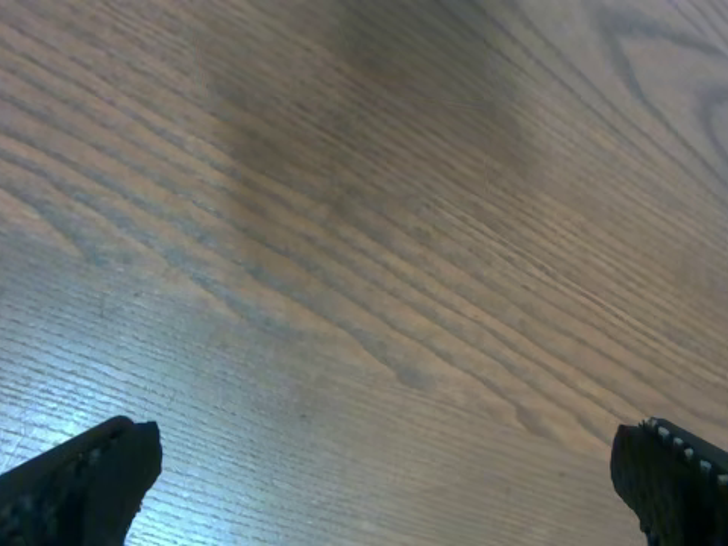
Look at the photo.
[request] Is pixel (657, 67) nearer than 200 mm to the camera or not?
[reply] nope
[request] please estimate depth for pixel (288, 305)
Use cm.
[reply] 24.8 cm
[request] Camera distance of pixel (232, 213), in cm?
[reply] 24.0 cm
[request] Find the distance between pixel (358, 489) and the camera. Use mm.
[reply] 261 mm
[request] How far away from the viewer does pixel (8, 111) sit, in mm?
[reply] 214 mm
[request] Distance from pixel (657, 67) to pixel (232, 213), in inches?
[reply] 11.1 in
